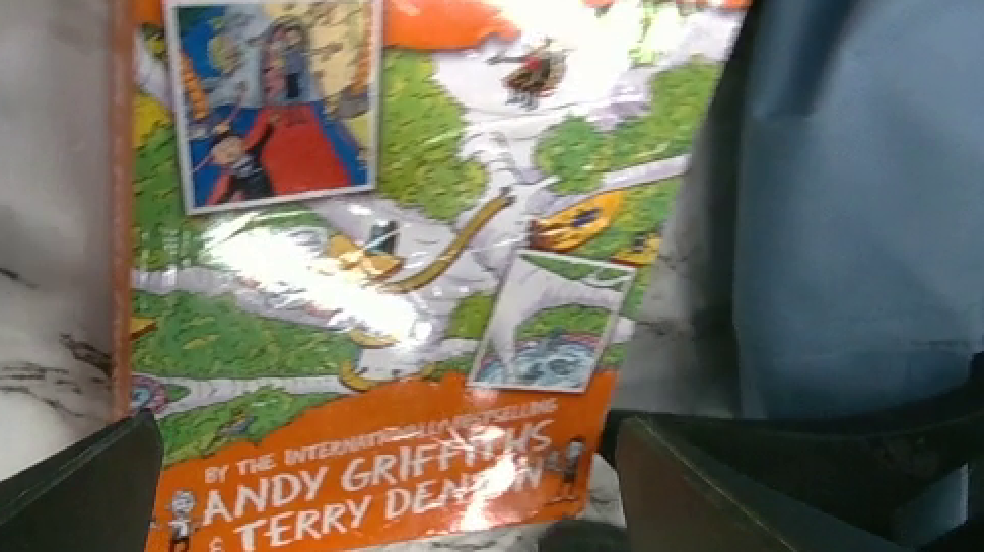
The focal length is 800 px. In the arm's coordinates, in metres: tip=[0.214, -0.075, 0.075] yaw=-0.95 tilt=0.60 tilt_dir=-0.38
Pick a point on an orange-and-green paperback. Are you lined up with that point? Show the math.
Orange-and-green paperback: pixel (376, 244)
Going straight down, the gripper lands at: (310, 346)
Gap right in the image ≈ 0.016 m
Gap up in the image ≈ 0.022 m
Image right, in the arm's axes = (cos(yaw), sin(yaw)) = (cos(-0.95), sin(-0.95)) = (0.582, -0.813)
Image up, in the arm's axes = (-sin(yaw), cos(yaw)) = (0.813, 0.582)
Move = gap right · image right + gap up · image up = 0.016 · (0.582, -0.813) + 0.022 · (0.813, 0.582) = (0.027, 0.000) m
New position = tip + move = (0.214, -0.075) + (0.027, 0.000) = (0.241, -0.075) m
Distance to move = √(0.027² + 0.000²) = 0.027 m
Lined up (within 0.02 m)? 0.027 ≥ 0.02, so no
